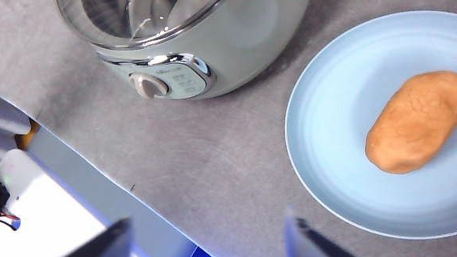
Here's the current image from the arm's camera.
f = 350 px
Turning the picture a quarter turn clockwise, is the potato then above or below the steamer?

Below

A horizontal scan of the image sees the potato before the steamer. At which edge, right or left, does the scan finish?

Left

